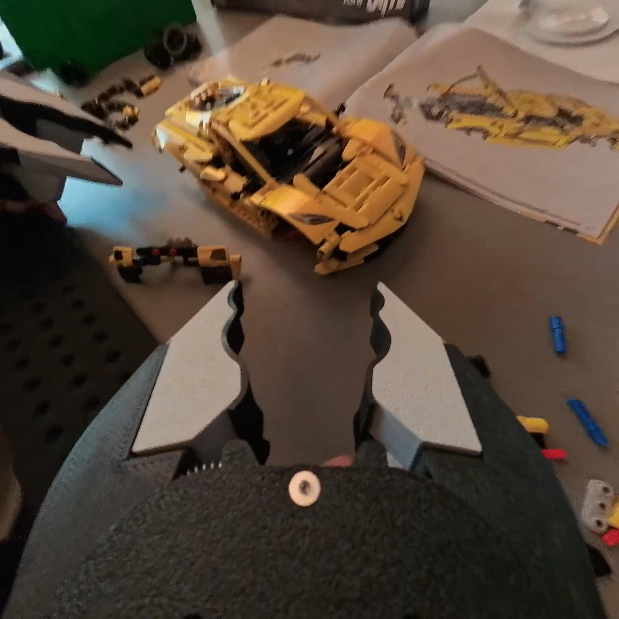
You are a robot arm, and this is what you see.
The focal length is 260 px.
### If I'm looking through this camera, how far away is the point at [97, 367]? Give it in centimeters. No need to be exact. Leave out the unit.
18

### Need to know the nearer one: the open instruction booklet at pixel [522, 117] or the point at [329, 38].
open instruction booklet at pixel [522, 117]

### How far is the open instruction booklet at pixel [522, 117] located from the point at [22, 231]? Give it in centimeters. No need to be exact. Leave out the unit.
51

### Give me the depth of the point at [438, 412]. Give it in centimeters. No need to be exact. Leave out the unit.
7

